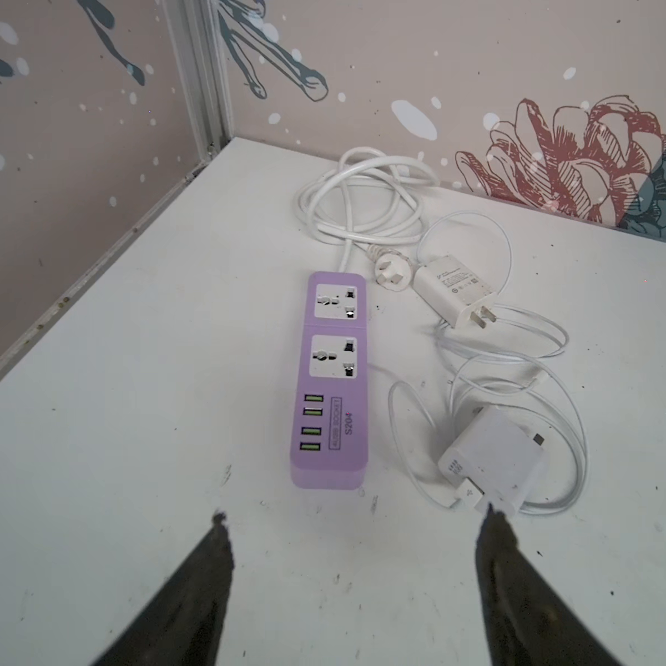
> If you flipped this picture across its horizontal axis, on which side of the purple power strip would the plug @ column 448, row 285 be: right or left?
Right
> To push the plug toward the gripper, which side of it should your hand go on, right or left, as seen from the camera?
Right
